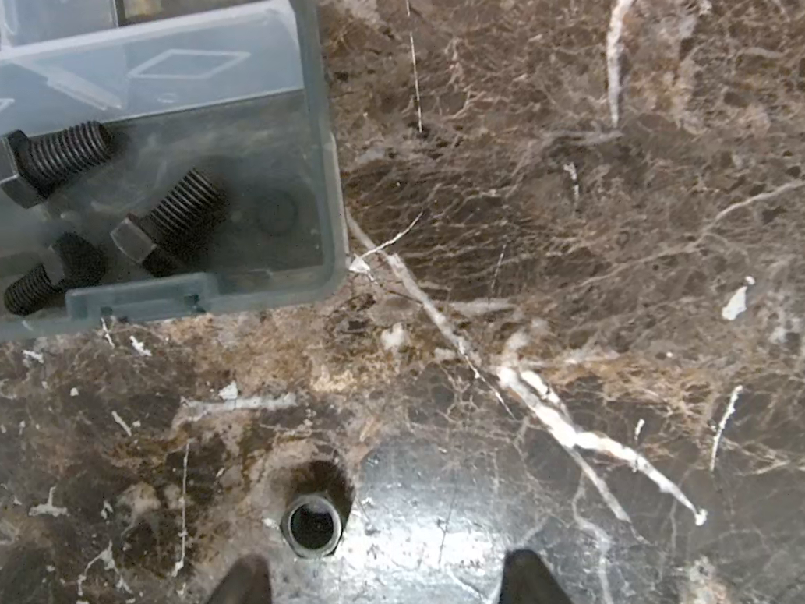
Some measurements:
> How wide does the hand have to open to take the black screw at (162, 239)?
2 cm
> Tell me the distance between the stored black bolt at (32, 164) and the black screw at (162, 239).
5 cm
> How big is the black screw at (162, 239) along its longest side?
4 cm
